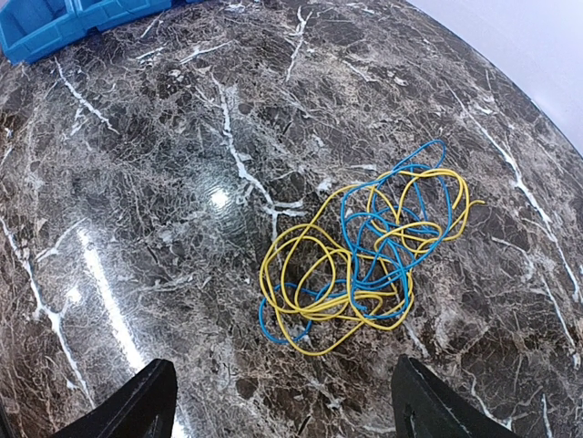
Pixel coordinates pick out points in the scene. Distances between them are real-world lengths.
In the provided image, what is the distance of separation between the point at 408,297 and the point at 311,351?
0.082 meters

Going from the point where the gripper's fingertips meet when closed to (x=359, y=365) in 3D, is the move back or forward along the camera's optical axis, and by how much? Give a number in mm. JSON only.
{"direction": "forward", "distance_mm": 108}

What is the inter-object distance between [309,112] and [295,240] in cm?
13.1

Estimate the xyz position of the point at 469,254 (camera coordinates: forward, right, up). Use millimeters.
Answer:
(230, 157, -29)

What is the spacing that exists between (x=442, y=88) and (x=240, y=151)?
9.41 inches

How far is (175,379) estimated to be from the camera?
96 mm

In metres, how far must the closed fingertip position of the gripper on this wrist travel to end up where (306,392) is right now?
0.124

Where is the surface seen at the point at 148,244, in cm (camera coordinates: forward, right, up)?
(24.2, -11.1, -2.0)

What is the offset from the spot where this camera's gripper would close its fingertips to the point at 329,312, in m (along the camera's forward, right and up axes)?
(0.124, 0.033, -0.015)

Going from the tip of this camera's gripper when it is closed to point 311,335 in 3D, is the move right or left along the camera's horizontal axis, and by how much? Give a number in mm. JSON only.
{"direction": "right", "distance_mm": 20}

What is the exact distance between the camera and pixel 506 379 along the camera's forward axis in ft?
0.614

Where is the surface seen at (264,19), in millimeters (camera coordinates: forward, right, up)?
(360, -25, 268)

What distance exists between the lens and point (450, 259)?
22.9cm

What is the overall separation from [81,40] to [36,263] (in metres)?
0.375

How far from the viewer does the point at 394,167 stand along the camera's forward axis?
0.865 feet

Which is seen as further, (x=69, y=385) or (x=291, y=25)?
(x=291, y=25)

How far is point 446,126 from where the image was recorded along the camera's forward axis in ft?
0.926

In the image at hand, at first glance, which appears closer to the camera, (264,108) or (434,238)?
(434,238)

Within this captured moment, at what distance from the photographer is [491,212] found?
9.62 inches

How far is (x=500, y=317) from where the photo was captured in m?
0.208

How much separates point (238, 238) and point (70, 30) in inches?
17.21

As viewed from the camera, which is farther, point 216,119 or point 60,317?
point 216,119

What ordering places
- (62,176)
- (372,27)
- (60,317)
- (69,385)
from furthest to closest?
(372,27)
(62,176)
(60,317)
(69,385)

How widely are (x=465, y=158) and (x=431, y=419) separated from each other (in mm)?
269

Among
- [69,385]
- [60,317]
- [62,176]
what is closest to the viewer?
[69,385]

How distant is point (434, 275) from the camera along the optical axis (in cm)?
22.5

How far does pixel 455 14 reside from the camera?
0.360 metres
